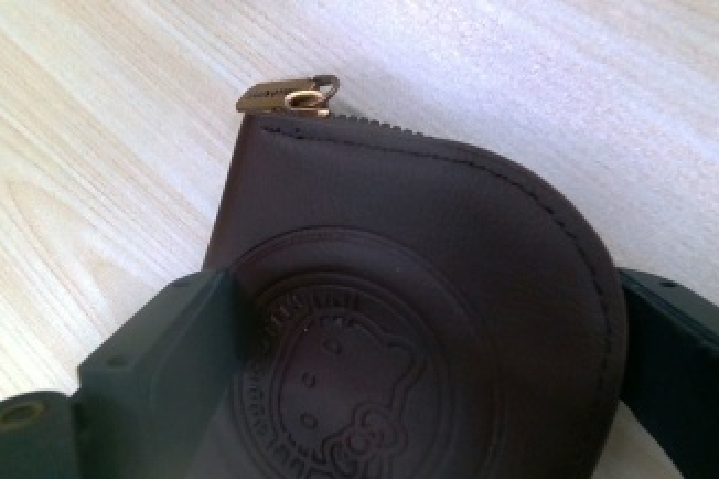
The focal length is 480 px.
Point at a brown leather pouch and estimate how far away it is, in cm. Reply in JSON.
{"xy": [420, 405], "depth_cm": 8.0}
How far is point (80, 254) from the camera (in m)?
0.147
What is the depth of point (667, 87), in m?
0.093
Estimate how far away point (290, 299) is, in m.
0.086
